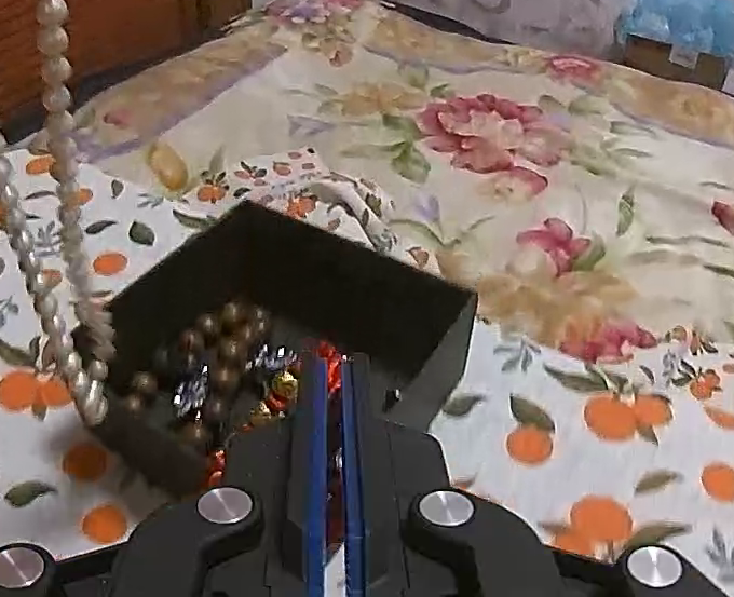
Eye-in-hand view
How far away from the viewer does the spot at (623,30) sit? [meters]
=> 1.744 meters
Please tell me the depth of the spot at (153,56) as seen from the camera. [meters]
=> 1.175 meters
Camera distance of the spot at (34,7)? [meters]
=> 0.935 meters
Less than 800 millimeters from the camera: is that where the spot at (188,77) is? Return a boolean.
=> False
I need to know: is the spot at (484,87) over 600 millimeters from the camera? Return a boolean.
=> True
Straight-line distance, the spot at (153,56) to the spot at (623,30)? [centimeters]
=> 134.5 centimeters
